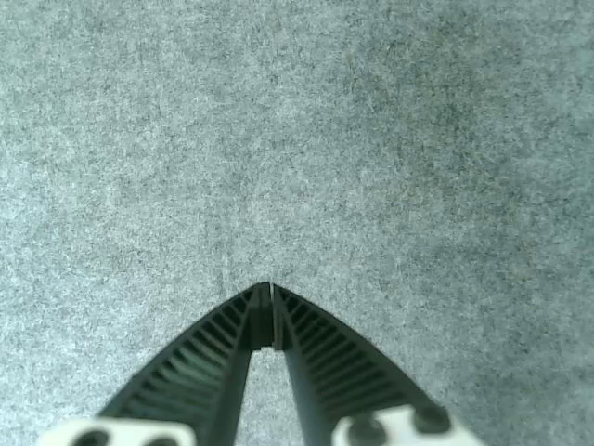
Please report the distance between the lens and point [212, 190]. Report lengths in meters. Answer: 0.257
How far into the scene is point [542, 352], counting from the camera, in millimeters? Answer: 253
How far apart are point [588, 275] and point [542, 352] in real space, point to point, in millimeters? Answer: 53
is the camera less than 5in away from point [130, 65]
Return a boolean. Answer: False
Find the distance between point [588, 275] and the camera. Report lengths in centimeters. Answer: 24.6
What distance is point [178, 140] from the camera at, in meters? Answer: 0.256
